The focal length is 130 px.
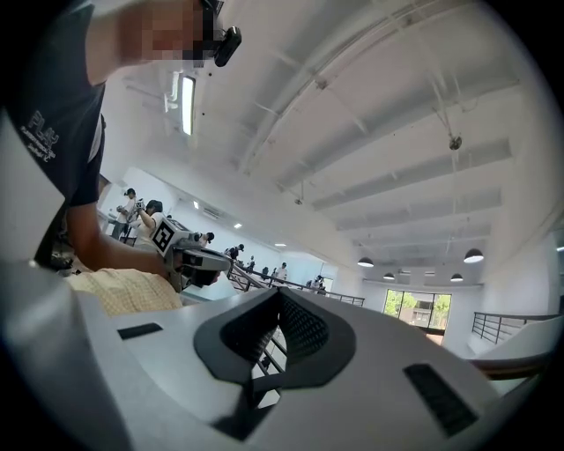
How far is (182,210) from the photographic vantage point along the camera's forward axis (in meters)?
5.825

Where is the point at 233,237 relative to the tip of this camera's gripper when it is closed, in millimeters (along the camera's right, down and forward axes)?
(-2486, 638, 6340)

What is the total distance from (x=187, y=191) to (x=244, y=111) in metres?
2.548

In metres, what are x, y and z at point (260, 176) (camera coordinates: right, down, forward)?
(-0.719, -1.528, 4.142)

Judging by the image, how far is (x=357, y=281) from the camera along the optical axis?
20.118 ft

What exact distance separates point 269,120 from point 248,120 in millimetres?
497

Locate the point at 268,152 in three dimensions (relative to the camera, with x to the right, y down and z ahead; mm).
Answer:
(-353, -1758, 3058)

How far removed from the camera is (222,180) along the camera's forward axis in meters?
3.636

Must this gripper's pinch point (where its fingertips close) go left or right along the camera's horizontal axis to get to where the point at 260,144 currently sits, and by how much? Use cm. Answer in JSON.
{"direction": "left", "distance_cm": 47.4}

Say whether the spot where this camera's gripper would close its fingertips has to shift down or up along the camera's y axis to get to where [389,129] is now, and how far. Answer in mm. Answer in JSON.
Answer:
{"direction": "up", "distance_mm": 1630}

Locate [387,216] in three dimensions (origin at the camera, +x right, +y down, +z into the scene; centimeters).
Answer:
(356.6, -25.4, 385.1)

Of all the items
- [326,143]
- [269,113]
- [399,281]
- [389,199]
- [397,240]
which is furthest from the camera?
[399,281]

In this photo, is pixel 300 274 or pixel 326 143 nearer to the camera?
pixel 326 143

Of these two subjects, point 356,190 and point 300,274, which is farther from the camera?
point 300,274

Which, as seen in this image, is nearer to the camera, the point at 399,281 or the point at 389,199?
the point at 389,199

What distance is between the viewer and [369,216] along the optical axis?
166.13 inches

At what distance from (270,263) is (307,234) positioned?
9.544 feet

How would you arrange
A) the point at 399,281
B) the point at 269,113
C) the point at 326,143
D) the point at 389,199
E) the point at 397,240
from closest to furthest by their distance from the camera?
the point at 269,113, the point at 326,143, the point at 389,199, the point at 397,240, the point at 399,281

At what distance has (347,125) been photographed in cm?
195.1

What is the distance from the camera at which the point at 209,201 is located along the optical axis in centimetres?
347.7

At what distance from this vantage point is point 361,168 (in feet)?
9.090

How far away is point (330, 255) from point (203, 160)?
18.909 feet

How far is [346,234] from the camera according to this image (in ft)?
18.238

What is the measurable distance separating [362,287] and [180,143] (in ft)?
32.880

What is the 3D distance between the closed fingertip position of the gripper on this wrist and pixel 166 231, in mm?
296

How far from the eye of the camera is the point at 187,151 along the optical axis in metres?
3.110

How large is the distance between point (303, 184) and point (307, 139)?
1611mm
